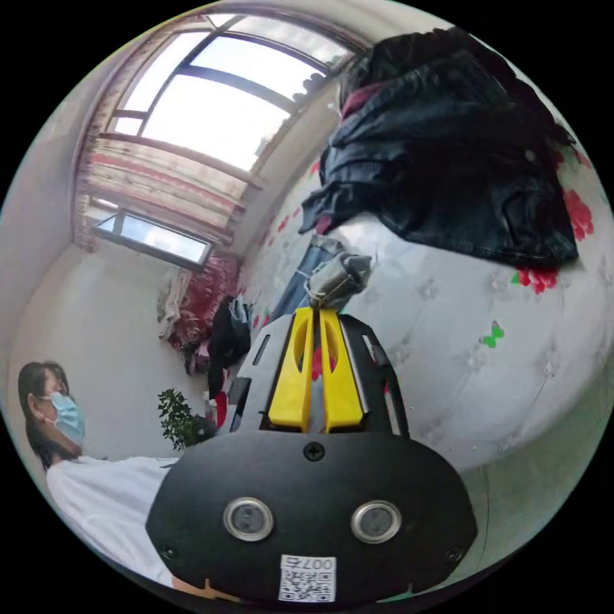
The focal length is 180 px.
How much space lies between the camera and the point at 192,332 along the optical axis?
1.222 meters

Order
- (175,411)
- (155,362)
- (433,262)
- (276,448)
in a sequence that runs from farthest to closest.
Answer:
(155,362) → (175,411) → (433,262) → (276,448)

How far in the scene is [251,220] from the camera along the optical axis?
59.30 inches

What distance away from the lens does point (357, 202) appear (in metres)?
0.417

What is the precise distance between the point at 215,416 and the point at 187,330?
2.223 ft

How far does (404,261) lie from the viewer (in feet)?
0.986

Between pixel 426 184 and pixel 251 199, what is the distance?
1528mm

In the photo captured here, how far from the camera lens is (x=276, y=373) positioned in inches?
3.01

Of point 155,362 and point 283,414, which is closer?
point 283,414

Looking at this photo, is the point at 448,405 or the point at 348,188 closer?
the point at 448,405

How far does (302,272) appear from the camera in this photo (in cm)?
60.7

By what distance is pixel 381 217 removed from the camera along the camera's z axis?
1.182 feet

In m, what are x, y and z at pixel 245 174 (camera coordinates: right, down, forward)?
(-0.516, -1.143, 1.161)

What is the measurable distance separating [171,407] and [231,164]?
1846mm

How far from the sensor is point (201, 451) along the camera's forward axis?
42 millimetres

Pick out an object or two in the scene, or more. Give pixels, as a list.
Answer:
- frayed leg hem [336, 278]

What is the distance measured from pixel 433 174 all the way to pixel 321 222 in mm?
420

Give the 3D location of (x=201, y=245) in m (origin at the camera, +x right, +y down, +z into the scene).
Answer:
(-1.176, -0.752, 1.680)
